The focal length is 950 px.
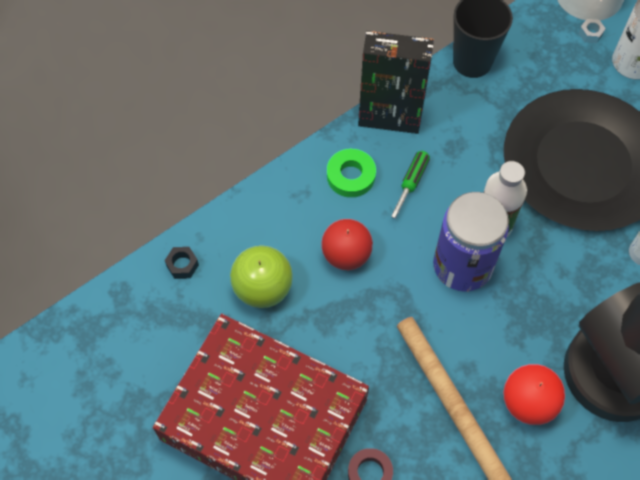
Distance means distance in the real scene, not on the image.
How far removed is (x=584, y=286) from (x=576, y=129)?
9.78 inches

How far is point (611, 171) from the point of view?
4.459 ft

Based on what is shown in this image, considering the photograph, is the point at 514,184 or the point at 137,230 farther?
the point at 137,230

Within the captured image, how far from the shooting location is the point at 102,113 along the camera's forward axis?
246.8 centimetres

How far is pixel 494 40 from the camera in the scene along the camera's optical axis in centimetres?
134.0

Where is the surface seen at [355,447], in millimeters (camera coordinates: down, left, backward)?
(258, -44, -1187)

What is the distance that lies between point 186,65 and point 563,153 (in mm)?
1403

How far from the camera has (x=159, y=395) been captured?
3.990 ft

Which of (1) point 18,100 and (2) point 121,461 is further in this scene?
(1) point 18,100

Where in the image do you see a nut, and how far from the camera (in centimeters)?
[592, 26], 147.0 centimeters

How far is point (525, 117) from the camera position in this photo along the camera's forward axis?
1389 mm

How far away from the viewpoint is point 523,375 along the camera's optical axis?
1.163 meters

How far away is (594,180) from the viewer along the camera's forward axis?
1353 millimetres

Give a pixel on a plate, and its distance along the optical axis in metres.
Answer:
(579,158), 1.369 metres

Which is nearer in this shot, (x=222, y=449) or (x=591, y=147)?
(x=222, y=449)

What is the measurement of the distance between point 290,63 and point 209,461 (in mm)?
1580

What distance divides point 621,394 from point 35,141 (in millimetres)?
1721

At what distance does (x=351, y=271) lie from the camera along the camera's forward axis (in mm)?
1294

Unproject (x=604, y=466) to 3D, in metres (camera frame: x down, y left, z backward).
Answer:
(0.279, -0.351, -1.177)
